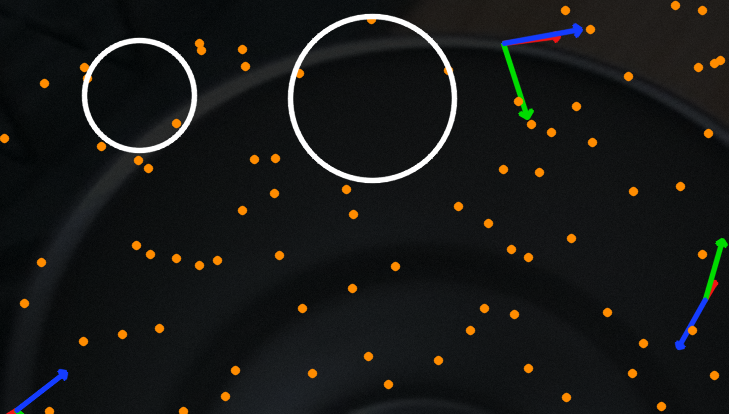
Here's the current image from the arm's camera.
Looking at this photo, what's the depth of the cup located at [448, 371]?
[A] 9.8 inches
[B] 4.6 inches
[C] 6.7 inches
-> B
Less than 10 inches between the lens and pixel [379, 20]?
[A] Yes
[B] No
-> A
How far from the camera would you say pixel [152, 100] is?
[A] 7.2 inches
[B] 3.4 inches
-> A
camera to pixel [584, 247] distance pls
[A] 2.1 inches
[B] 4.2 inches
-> B
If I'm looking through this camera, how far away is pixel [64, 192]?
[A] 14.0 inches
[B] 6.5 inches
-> B
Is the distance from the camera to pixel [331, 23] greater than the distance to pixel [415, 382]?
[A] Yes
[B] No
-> A
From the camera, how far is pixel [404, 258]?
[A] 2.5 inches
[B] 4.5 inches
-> B
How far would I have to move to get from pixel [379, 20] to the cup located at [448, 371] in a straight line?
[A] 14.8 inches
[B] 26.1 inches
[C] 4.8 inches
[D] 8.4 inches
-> C
